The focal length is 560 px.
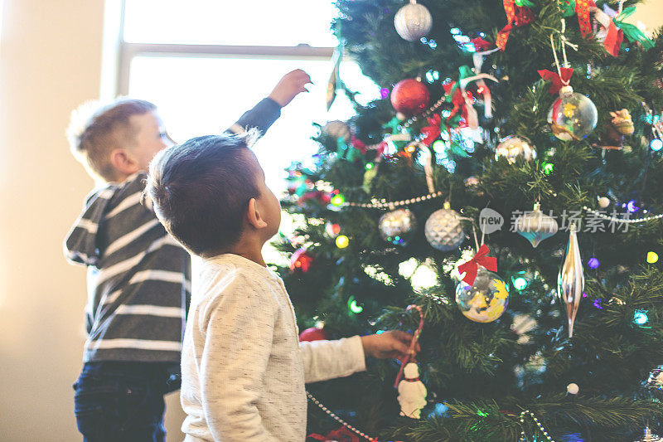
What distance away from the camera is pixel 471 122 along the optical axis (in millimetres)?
1137

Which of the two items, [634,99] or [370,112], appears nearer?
[634,99]

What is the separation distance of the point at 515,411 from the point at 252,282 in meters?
0.57

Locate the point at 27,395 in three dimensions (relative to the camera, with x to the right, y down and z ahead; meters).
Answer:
(-1.09, 0.62, 2.00)

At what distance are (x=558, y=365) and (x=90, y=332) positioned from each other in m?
1.00

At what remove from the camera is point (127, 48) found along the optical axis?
221cm

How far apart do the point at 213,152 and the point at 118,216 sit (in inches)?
17.3

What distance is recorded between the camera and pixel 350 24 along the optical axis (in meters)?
1.33

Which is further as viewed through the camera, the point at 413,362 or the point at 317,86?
the point at 317,86

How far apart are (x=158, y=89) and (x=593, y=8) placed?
1633 millimetres

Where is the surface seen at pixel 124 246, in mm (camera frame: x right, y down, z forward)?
(-459, 57, 1245)

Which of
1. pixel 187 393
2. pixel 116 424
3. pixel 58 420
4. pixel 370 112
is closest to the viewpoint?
pixel 187 393

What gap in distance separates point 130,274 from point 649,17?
75.0 inches

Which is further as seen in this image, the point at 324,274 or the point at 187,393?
the point at 324,274

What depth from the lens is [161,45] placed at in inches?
87.7

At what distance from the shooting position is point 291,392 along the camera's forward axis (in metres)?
0.93

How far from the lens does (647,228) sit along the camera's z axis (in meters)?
1.14

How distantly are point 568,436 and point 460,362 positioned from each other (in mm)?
270

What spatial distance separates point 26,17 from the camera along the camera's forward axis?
2049 millimetres

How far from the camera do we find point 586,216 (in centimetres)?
114

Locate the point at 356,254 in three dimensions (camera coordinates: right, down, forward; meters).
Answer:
(0.05, 0.07, 1.18)

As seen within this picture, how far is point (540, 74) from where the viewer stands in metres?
1.07

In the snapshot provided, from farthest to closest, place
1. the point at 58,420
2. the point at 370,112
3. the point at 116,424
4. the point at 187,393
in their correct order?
the point at 58,420 > the point at 370,112 > the point at 116,424 > the point at 187,393
